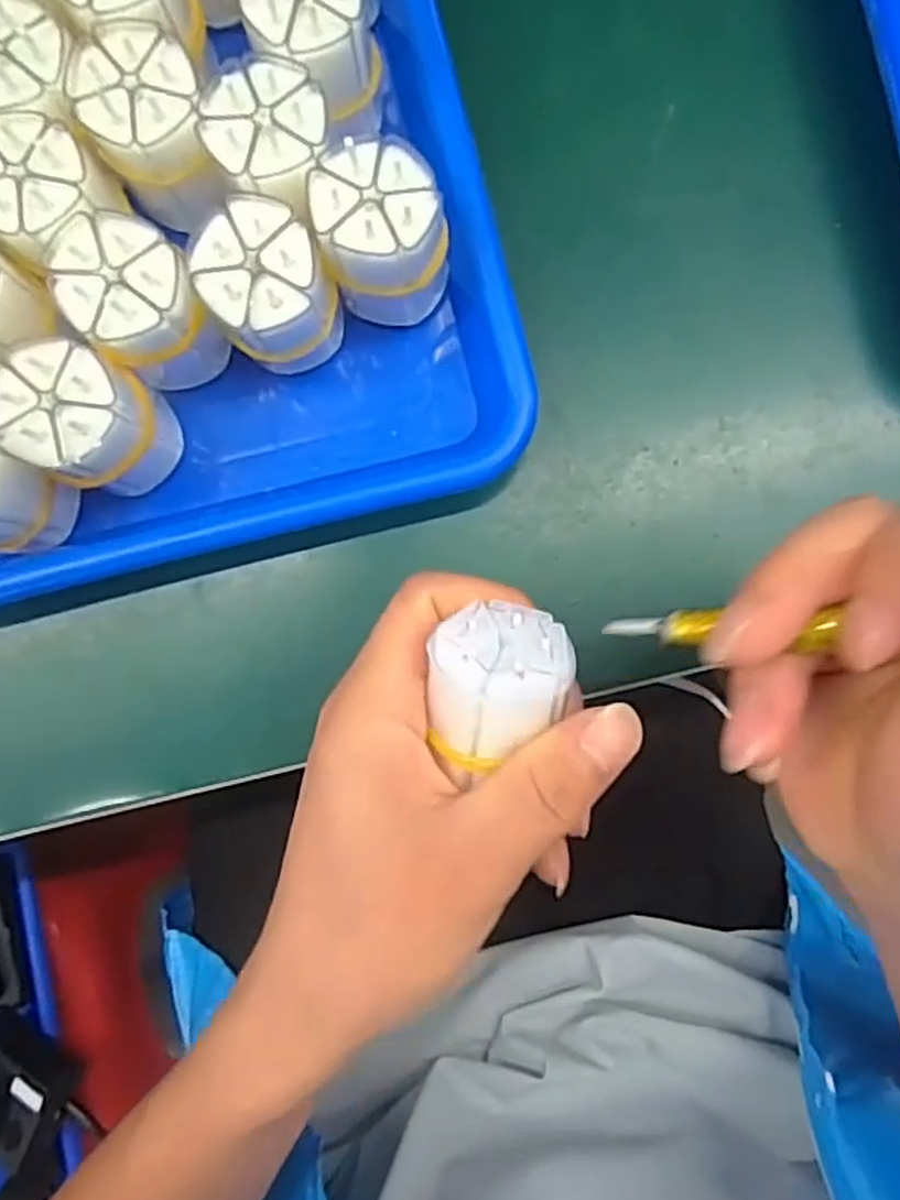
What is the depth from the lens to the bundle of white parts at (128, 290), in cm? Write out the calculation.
Edges: (63, 227), (215, 378)
Physical size across the view: about 7.1 cm
Size in the image = sqrt((215 - 63)^2 + (378 - 227)^2) = 214 px
Focal length: about 810 px
Depth = focal length * physical size / size in the image = 810 * 7.1 / 214 = 26.9 cm
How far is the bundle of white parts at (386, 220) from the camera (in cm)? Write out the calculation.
Edges: (379, 137), (379, 325)
Physical size across the view: about 6.3 cm
Size in the image = 325 - 137 = 188 px
Depth = focal length * physical size / size in the image = 810 * 6.3 / 188 = 27.1 cm
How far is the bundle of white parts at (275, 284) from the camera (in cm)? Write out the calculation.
Edges: (229, 199), (314, 369)
Physical size across the view: about 6.3 cm
Size in the image = sqrt((314 - 229)^2 + (369 - 199)^2) = 190 px
Depth = focal length * physical size / size in the image = 810 * 6.3 / 190 = 26.9 cm
